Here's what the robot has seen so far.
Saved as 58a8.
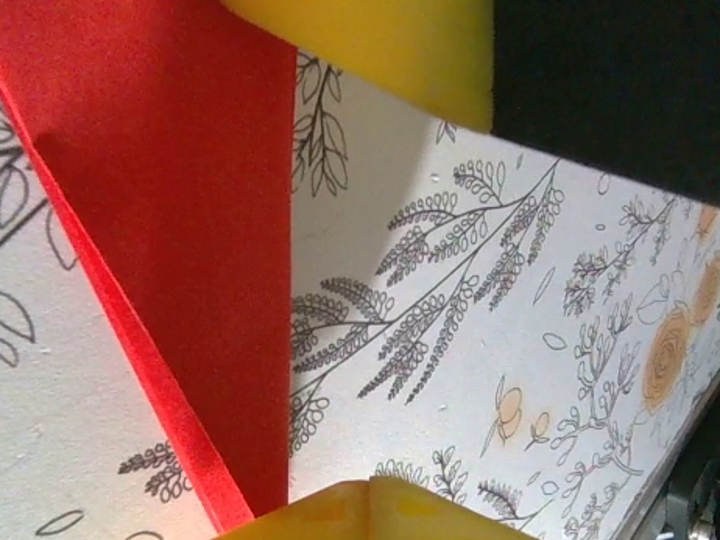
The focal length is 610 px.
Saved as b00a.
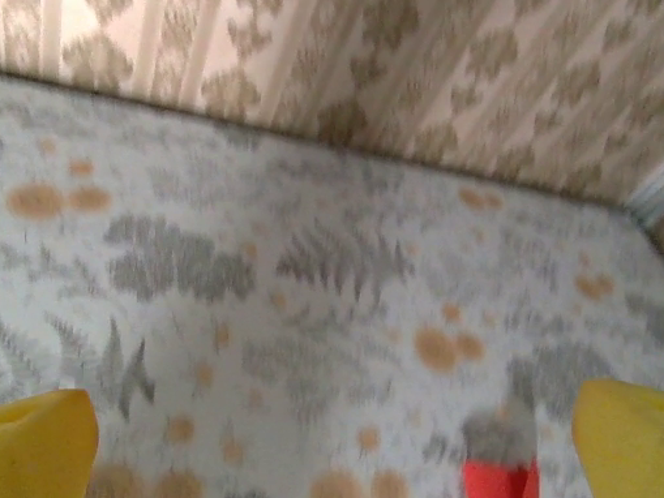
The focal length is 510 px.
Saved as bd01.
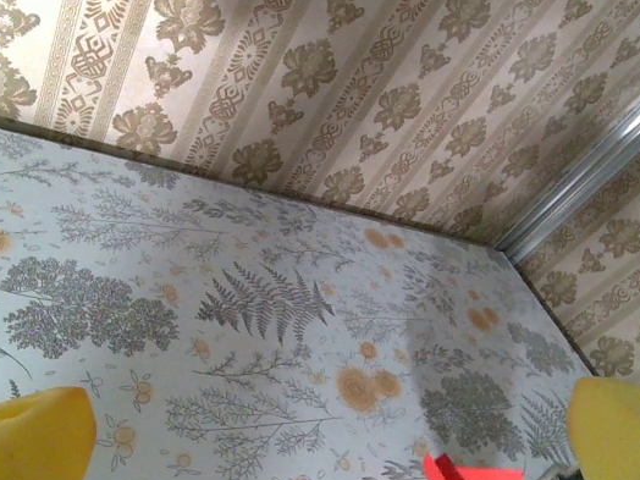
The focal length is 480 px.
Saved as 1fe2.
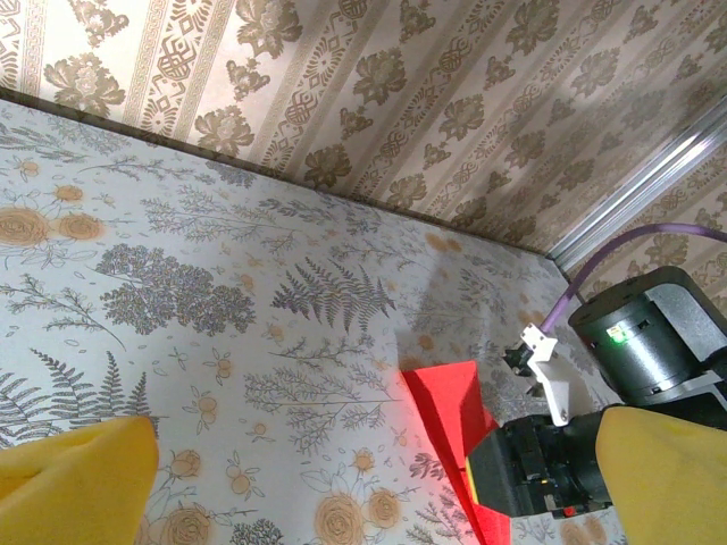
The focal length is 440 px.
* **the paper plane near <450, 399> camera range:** 16.5 inches.
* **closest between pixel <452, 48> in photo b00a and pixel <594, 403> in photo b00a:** Pixel <594, 403> in photo b00a.
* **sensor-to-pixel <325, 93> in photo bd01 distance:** 22.3 inches.
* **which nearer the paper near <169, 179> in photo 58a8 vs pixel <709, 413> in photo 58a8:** The paper near <169, 179> in photo 58a8.
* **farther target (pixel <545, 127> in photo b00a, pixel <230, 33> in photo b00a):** Pixel <545, 127> in photo b00a.
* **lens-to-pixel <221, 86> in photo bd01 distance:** 20.3 inches.
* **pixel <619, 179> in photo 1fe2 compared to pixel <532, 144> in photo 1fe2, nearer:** Pixel <532, 144> in photo 1fe2.
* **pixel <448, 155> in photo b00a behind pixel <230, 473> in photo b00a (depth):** 14.8 inches.
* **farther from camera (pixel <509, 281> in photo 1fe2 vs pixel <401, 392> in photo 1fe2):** Pixel <509, 281> in photo 1fe2.
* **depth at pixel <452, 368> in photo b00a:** 18.5 inches.
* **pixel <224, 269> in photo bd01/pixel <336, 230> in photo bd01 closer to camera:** Pixel <224, 269> in photo bd01.
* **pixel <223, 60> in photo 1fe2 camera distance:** 18.2 inches.
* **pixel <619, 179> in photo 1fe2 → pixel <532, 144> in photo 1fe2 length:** 9.6 inches.
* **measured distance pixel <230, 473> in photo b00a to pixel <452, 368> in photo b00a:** 8.8 inches.
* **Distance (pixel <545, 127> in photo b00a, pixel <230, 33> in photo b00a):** 17.7 inches.
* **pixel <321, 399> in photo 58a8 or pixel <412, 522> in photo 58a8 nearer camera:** Pixel <412, 522> in photo 58a8.
